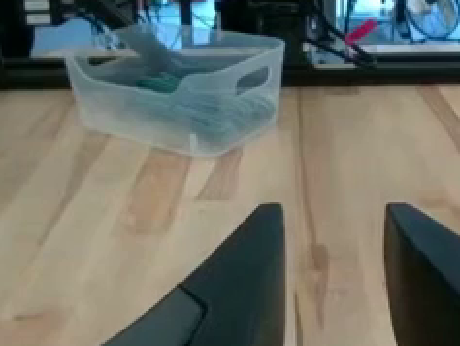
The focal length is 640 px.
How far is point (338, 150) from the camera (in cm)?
58.4
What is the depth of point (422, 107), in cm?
68.3
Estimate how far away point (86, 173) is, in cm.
54.4
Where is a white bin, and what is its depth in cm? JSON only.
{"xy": [195, 111], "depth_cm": 56.3}
